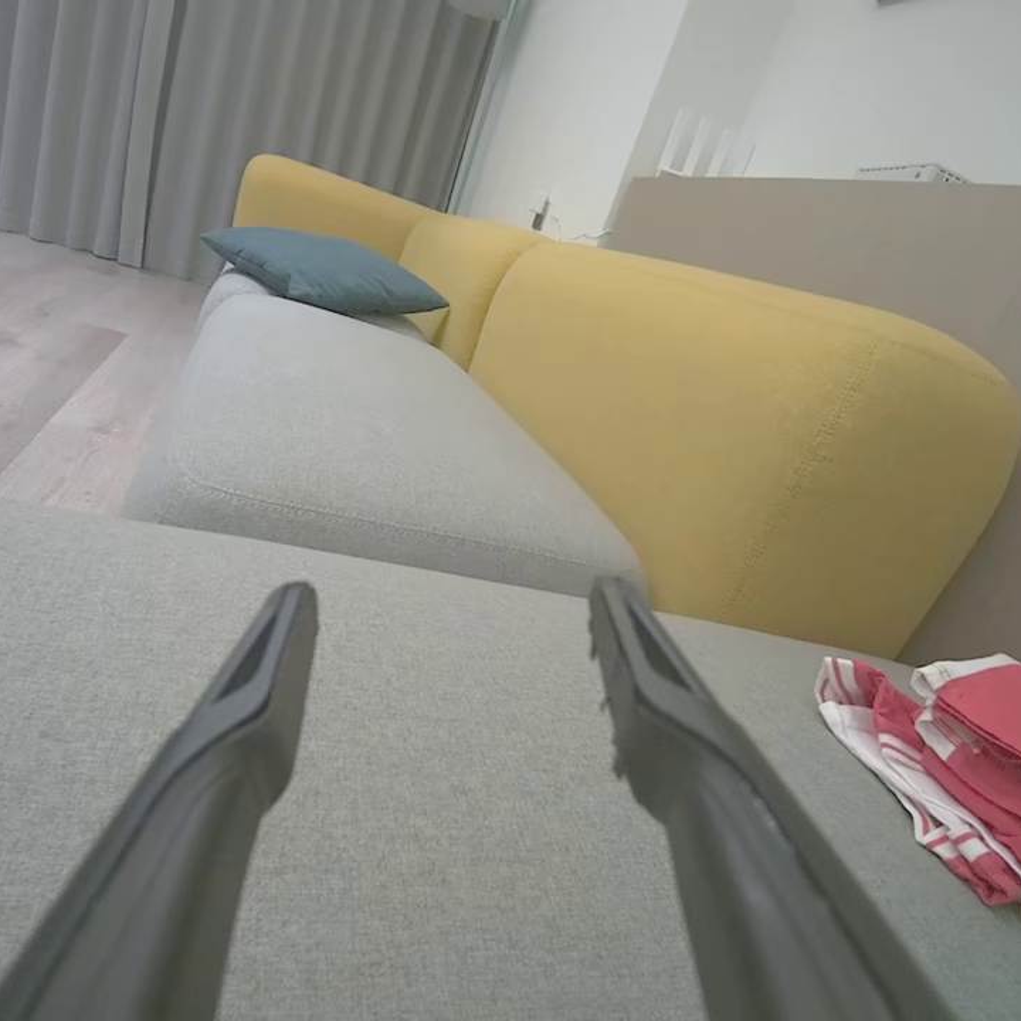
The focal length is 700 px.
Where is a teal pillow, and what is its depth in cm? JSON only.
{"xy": [319, 271], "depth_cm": 164.2}
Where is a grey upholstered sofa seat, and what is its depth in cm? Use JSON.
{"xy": [332, 444], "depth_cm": 73.6}
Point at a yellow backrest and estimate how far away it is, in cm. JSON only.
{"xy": [786, 434], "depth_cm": 72.1}
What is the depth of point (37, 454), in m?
1.274
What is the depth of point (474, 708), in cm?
36.0
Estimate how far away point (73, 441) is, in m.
1.365
